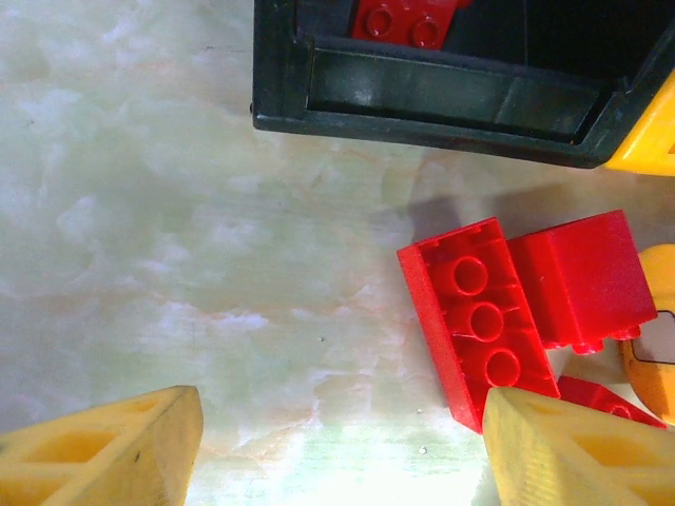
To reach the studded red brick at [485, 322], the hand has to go right.
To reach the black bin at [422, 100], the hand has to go right.
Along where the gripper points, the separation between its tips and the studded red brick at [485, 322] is 4 centimeters.
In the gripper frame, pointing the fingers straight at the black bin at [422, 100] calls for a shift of 2 centimeters right and 5 centimeters up.
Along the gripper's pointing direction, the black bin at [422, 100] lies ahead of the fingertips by 6 centimeters.
